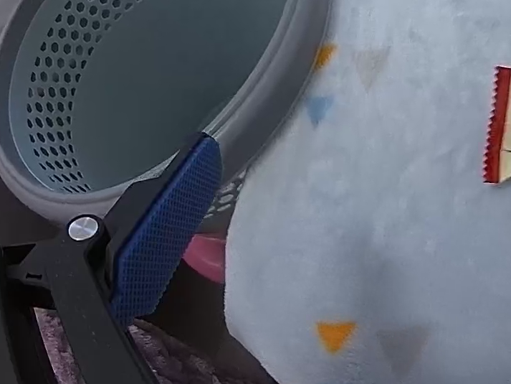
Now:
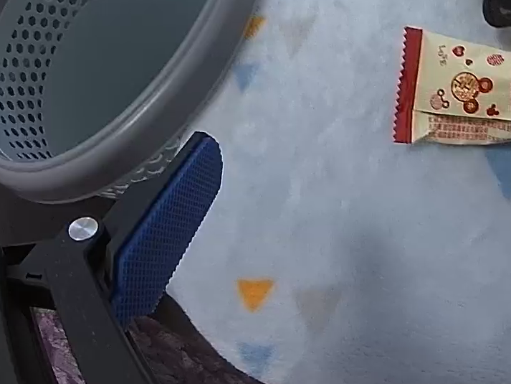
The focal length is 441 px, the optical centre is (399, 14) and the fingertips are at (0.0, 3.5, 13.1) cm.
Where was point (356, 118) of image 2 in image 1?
[440, 157]
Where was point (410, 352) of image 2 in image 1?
out of view
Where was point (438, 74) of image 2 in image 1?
out of view
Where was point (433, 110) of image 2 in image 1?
out of view
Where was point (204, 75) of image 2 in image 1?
[275, 107]
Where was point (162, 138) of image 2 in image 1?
[228, 173]
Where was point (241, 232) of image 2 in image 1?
[320, 273]
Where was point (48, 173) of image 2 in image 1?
[89, 206]
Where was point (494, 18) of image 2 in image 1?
out of view
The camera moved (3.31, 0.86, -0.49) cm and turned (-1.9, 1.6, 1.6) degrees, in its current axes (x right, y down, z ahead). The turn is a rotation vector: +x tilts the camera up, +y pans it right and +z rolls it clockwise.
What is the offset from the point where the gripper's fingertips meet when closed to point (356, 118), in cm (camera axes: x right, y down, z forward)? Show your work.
In image 1: (440, 157)
Lens distortion: small
Corrected for the turn = (440, 157) rotated by (1.9, -1.6, -1.6) degrees = (431, 140)
Disparity in x = 431 − 356 = 75 px
Pixels from centre = 431 − 399 = 32 px
Depth = (focal length × move right − pixels from centre × move ahead) ÷ disparity = (441 × 3.31 − 32 × (-0.49)) ÷ 75 = (1459.71 − (-15.68)) ÷ 75 = 1475.39 ÷ 75 = 19.7 cm
Right of the camera ≈ -1.9 cm
Down from the camera ≈ 4.8 cm
Offset = (right, down, depth) − fingertips = (-1.9, 4.8, 19.7) − (0.0, 3.5, 13.1) = (-1.9, 1.3, 6.6) cm
Between the fingers? no
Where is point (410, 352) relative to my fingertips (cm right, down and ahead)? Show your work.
In image 1: out of view, so can't triangulate
Estimated depth ≈ 13.0 cm
Right of the camera ≈ 0.4 cm
Down from the camera ≈ 12.7 cm
Offset = (right, down, depth) − fingertips = (0.4, 12.7, 13.0) − (0.0, 3.5, 13.1) = (0.4, 9.2, -0.1) cm
Between the fingers? no
